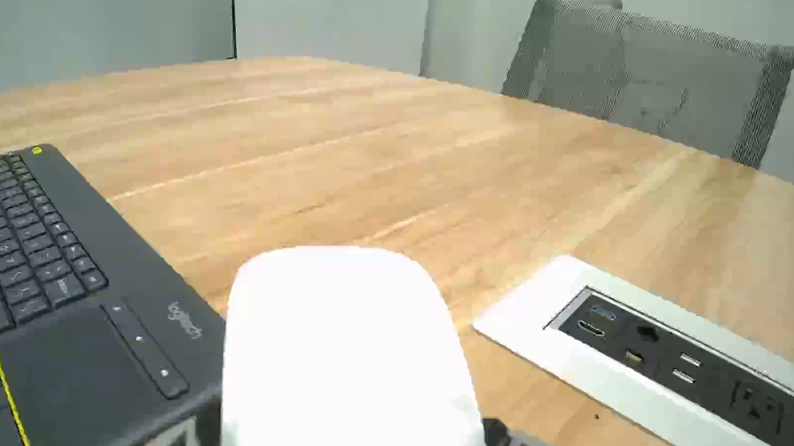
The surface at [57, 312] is 1.7 cm above the tabletop.
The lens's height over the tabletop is 15.5 cm.
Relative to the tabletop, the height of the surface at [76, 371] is 1.6 cm.
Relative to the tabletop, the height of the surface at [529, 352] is 0.0 cm.
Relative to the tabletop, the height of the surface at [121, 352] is 1.7 cm.
